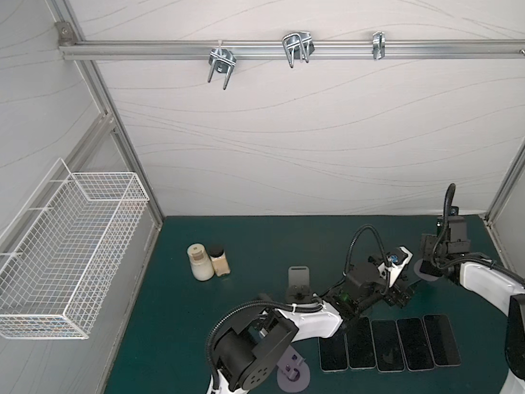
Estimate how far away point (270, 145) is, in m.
1.053
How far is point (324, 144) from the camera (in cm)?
103.5
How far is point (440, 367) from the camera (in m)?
0.901
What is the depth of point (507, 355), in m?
0.559
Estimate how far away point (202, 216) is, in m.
1.273
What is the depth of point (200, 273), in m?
1.052
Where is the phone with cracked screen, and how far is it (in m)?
(412, 333), 0.946 m
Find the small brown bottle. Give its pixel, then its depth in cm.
(218, 256), 101.3 cm
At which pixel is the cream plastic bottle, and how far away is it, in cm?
(202, 269), 105.1 cm
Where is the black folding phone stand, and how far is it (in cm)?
(357, 279), 72.1 cm
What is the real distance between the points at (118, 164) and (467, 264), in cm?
97.8
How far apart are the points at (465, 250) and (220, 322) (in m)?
0.563
